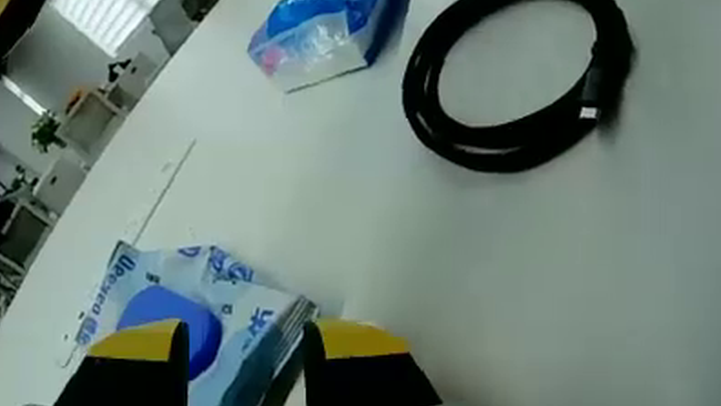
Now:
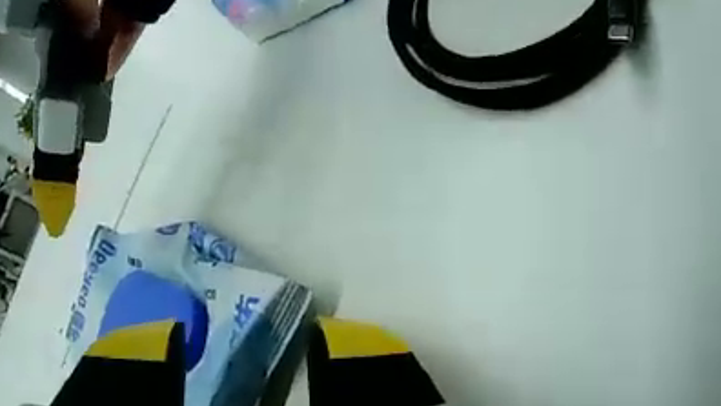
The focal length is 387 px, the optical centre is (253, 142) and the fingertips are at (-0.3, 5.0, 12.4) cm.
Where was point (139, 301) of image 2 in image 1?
[154, 311]
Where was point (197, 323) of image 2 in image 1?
[211, 333]
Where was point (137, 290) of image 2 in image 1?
[153, 302]
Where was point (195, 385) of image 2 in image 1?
[203, 387]
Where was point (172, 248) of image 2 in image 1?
[191, 268]
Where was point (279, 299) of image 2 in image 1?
[290, 312]
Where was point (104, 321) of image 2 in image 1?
[118, 327]
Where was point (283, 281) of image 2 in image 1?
[295, 297]
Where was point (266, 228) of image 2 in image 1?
[282, 254]
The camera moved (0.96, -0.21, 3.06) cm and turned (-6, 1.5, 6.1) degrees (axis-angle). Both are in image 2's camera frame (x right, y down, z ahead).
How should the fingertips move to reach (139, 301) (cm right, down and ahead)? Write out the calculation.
Same point in image 1: (154, 311)
Lens distortion: too large to triangulate
Depth ≈ 20.7 cm
Right of the camera ≈ -6.7 cm
Down from the camera ≈ 9.3 cm
From the fingertips = (right, down, depth) - fingertips = (-6.7, 9.3, 20.7) - (-0.3, 5.0, 12.4) = (-6.4, 4.3, 8.3) cm
Is that point where the fingertips would close? no
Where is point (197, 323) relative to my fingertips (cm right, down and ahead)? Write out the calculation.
Same point in image 1: (211, 333)
Lens distortion: too large to triangulate
Depth ≈ 15.7 cm
Right of the camera ≈ -2.5 cm
Down from the camera ≈ 8.0 cm
From the fingertips = (right, down, depth) - fingertips = (-2.5, 8.0, 15.7) - (-0.3, 5.0, 12.4) = (-2.2, 3.0, 3.3) cm
Is that point where the fingertips would close? no
